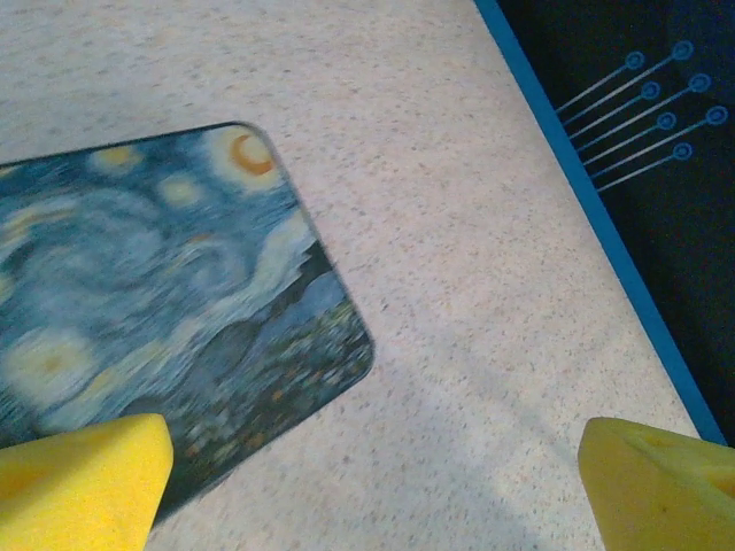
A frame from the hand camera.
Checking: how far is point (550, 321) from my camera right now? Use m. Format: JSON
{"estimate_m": 0.408}

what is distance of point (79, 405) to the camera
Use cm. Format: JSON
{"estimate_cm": 13.9}

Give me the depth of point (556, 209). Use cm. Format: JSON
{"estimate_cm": 47.2}

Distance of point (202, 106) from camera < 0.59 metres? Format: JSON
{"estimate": true}

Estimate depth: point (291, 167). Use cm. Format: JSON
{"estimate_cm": 30.3}

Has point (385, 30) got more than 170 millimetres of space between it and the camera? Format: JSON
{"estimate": true}

